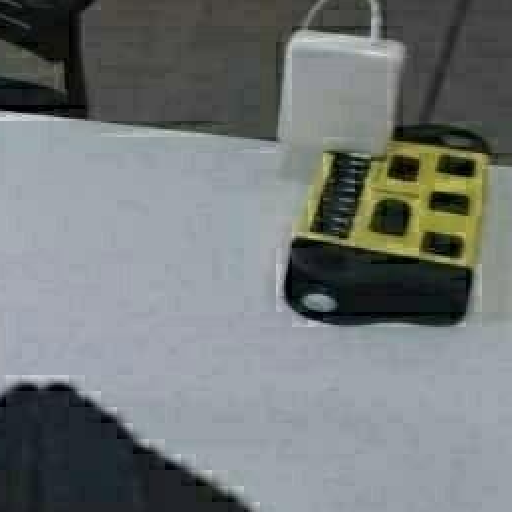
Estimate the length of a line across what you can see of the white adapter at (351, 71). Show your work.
Physical size ≈ 8.7 cm
Edges: (282, 66), (401, 76)
Size in pixels = √((401 - 282)² + (76 - 66)²) = 119 px
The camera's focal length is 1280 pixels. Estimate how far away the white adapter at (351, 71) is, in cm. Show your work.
Distance from the camera = focal length × physical size / size in pixels = 1280 × 8.7 / 119 = 93.6 cm
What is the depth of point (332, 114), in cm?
95.1
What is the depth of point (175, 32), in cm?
343.5
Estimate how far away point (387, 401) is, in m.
0.747
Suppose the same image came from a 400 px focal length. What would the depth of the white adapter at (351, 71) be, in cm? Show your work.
Distance from the camera = focal length × physical size / size in pixels = 400 × 8.7 / 119 = 29.2 cm
